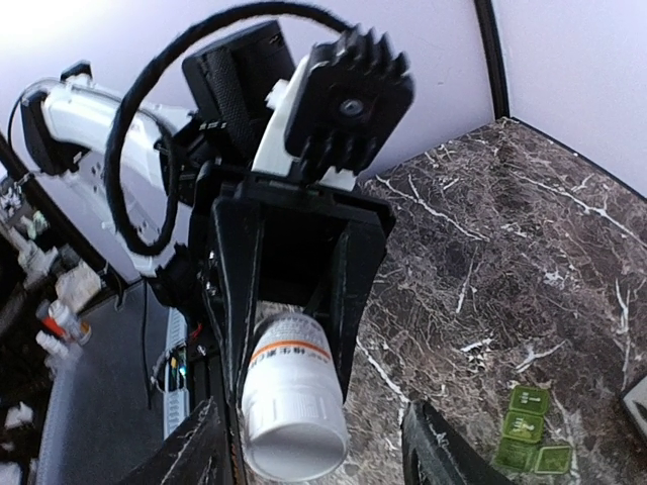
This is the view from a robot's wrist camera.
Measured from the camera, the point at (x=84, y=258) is 67 cm away.
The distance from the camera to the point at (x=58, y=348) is 62 cm.
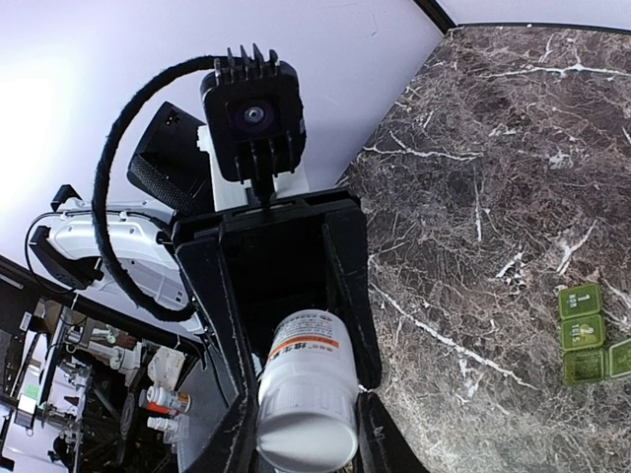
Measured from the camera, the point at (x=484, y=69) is 47 cm away.
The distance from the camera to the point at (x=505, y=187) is 37 cm.
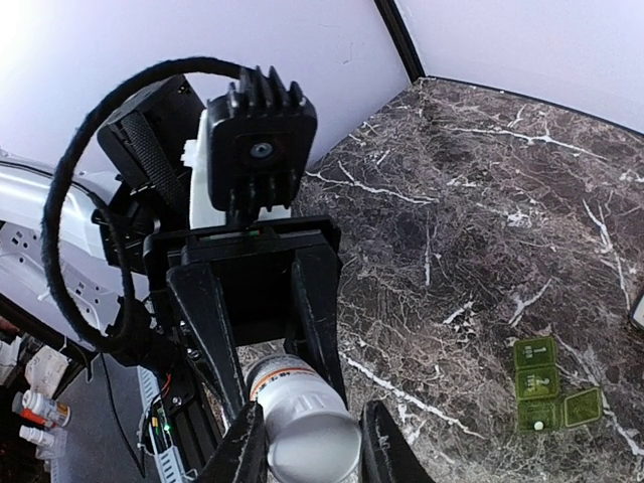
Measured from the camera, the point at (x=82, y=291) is 37 cm away.
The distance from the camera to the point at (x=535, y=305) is 30 cm.
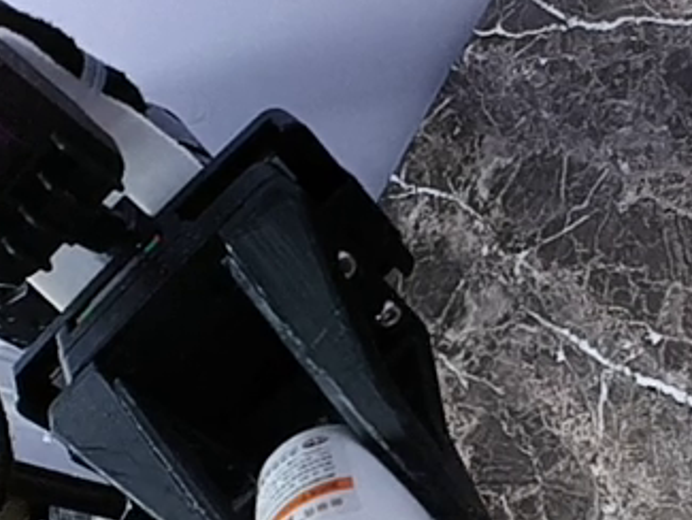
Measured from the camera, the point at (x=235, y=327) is 17 cm away.
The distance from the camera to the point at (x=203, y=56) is 65 cm.
